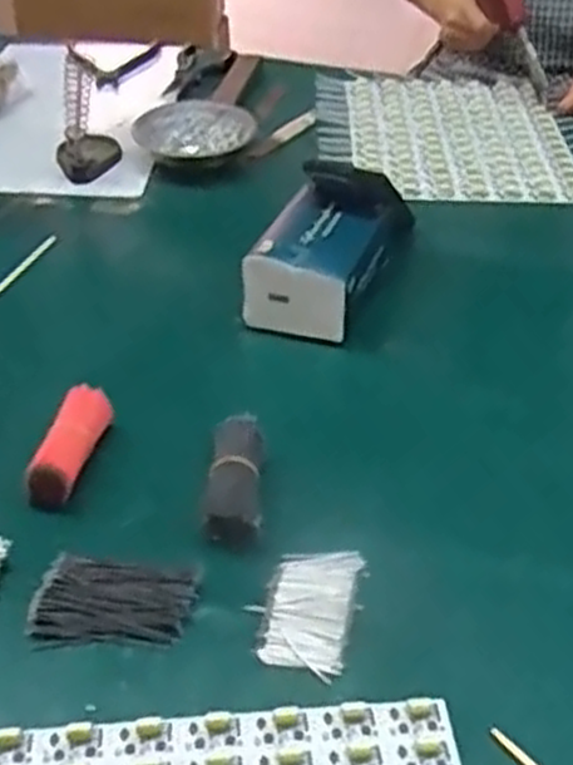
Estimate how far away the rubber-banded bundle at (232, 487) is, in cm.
60.8
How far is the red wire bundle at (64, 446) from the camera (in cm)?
63.9
